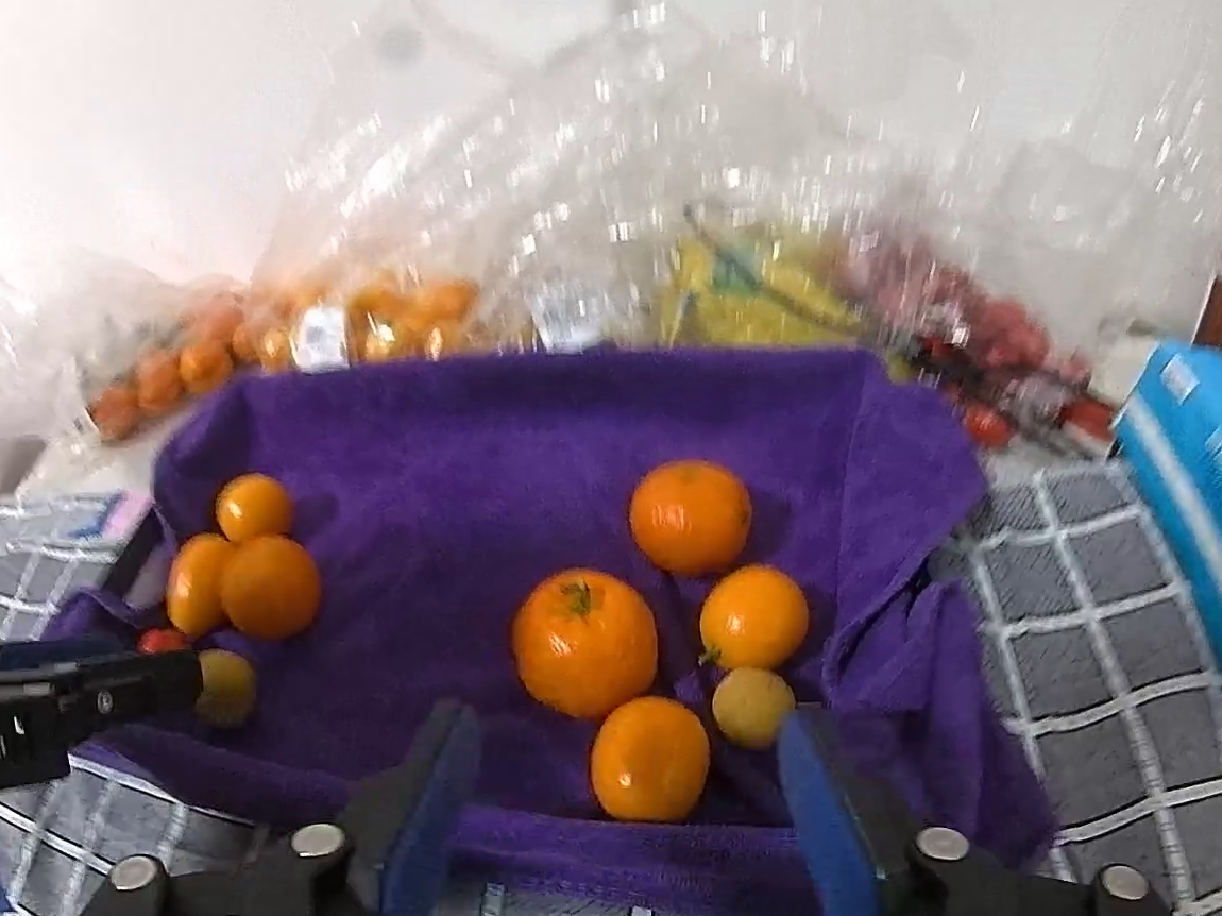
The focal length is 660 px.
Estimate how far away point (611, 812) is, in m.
0.161
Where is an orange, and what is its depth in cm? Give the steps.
Position in the image: (584, 638)
Opposite edges: (522, 681), (645, 604)
Span in the image = √((645 − 522)² + (681 − 604)²) = 145 px
True span ≈ 4.2 cm
Distance = focal length × true span / span in the image = 660 × 4.2 / 145 = 19.1 cm
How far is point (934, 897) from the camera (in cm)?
6.4
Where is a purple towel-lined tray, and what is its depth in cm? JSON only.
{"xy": [443, 484], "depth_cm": 27.8}
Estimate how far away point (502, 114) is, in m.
0.298
